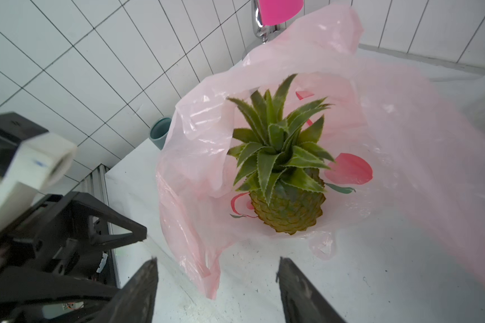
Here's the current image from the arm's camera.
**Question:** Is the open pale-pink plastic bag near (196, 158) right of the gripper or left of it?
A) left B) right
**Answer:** A

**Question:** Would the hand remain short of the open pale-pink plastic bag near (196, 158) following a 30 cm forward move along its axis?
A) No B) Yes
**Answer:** A

